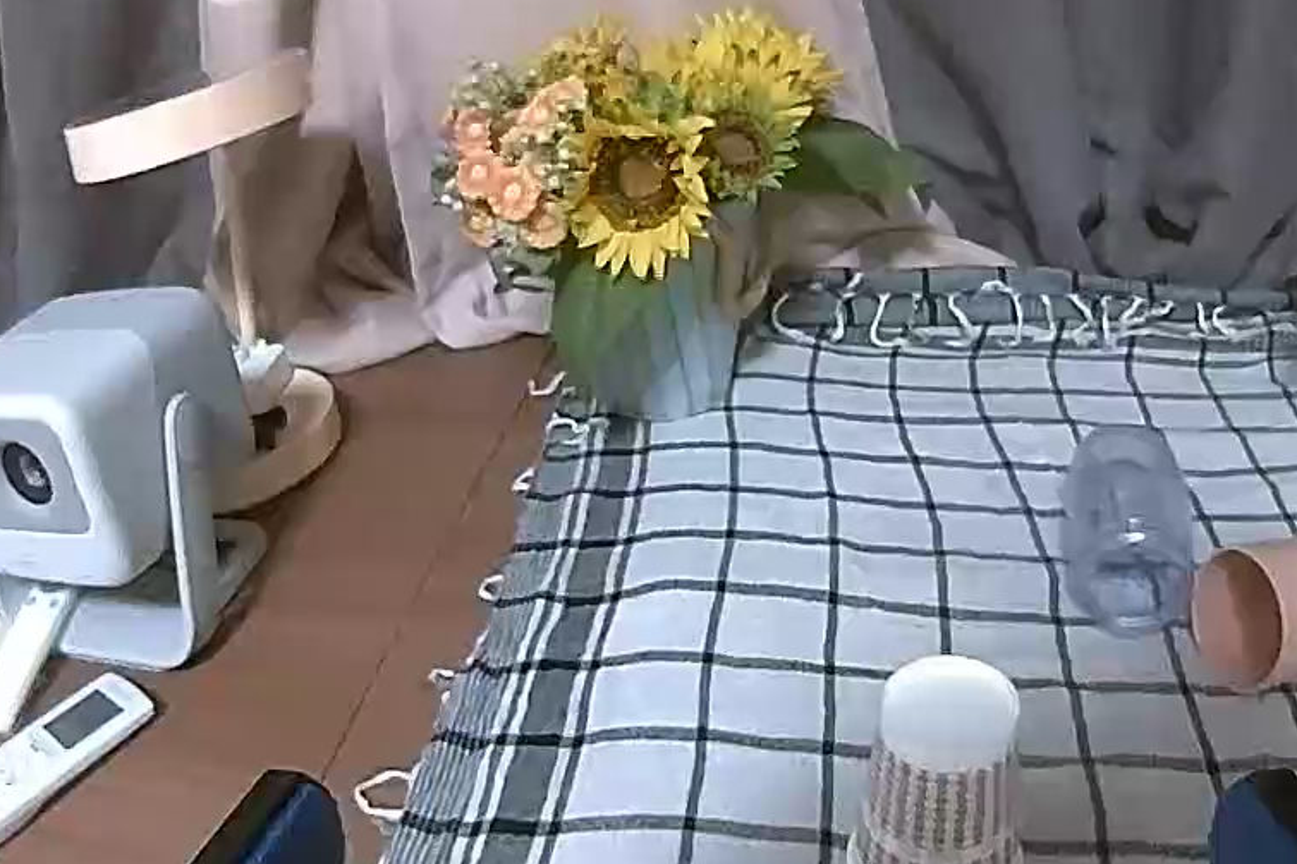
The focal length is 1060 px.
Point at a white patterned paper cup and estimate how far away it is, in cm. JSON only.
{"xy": [940, 796], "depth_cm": 36.0}
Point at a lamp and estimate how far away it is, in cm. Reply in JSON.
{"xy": [191, 127], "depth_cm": 53.9}
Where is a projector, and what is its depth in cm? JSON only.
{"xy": [78, 466], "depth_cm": 43.9}
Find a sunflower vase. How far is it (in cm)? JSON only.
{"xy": [662, 243], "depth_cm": 58.7}
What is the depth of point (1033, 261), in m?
0.84
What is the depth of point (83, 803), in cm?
44.3
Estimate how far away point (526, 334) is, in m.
0.89
